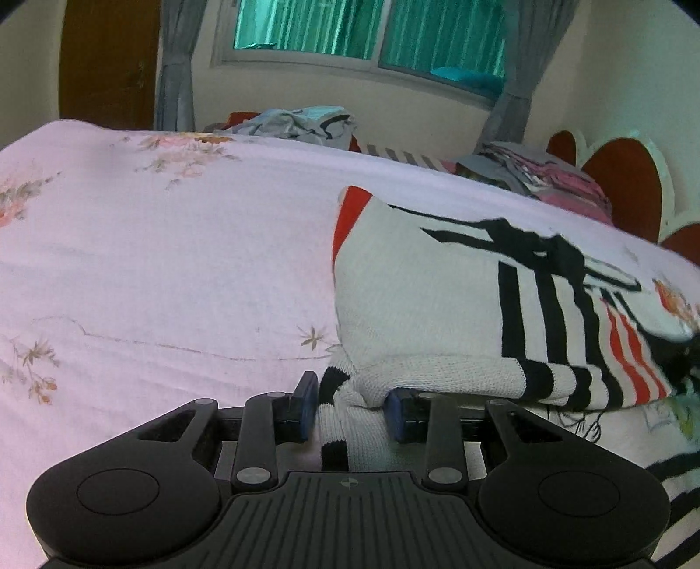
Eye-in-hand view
- the spot at column 403, row 437 distance to camera: 4 inches
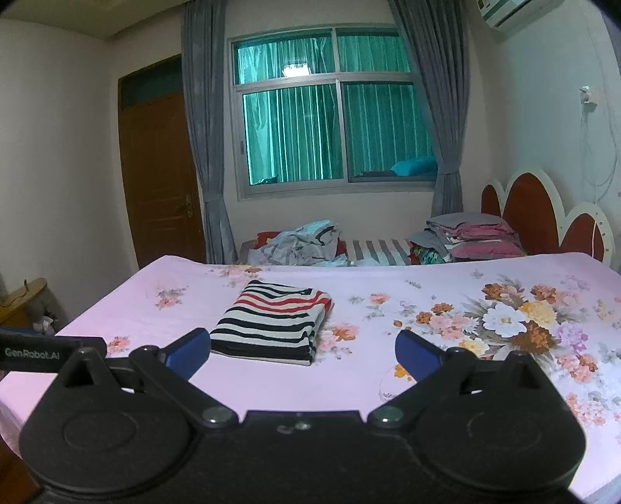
- the spot at column 238, row 242 distance to camera: 94 inches
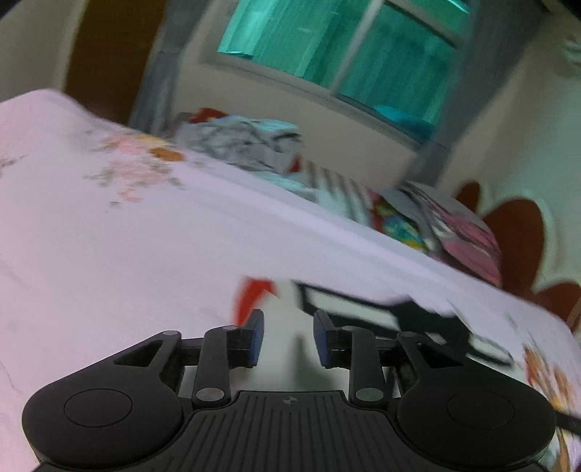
- the spot at column 411, row 64 distance to camera: 55 inches
